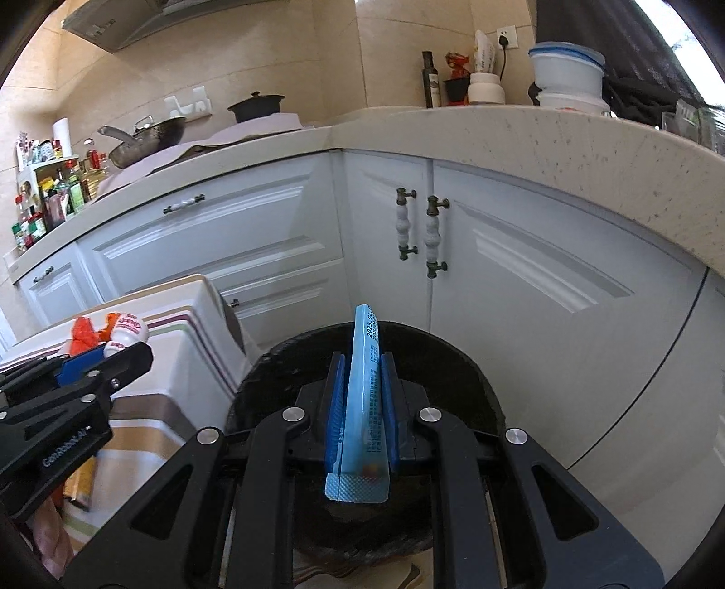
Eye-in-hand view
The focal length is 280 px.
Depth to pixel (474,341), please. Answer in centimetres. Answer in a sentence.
The scene depth at pixel (474,341) is 36.4 centimetres.
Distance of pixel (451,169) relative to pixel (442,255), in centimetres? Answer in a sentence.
The vector from pixel (442,255) to pixel (451,169) has a length of 12.6 centimetres.
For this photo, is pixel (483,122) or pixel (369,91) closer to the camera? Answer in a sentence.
Of pixel (483,122) and pixel (369,91), the lower depth value goes to pixel (483,122).
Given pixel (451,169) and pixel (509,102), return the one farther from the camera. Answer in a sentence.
Measured from the camera, the farther of pixel (451,169) and pixel (509,102) is pixel (509,102).
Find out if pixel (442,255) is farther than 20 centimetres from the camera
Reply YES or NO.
YES
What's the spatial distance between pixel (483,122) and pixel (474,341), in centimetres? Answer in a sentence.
Pixel (474,341) lies at a distance from pixel (483,122) of about 28.0 centimetres.
